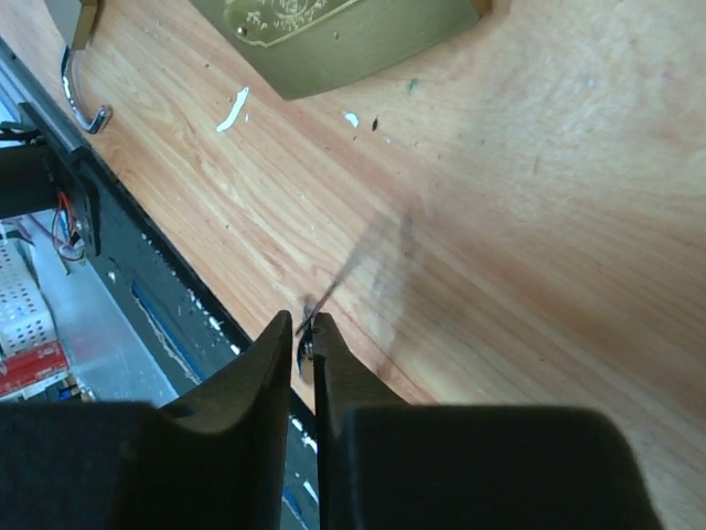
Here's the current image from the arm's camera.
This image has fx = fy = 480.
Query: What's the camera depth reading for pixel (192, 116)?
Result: 22.3 centimeters
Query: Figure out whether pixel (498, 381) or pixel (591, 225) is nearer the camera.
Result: Pixel (591, 225)
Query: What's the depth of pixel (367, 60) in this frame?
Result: 13.3 centimeters
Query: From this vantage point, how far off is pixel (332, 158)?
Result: 16.0 centimeters
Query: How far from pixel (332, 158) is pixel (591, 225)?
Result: 8.5 centimeters
